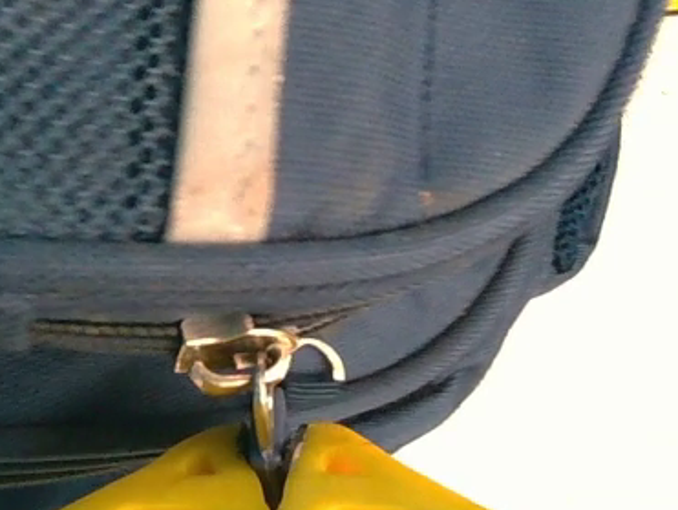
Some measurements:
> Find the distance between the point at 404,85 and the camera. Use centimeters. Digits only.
7.7
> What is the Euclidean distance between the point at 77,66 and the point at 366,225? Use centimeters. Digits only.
3.5
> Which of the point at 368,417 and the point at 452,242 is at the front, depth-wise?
point at 452,242
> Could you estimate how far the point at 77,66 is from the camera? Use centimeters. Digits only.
6.0
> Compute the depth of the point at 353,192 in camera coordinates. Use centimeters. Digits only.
7.6
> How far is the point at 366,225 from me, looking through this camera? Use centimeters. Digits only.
7.9
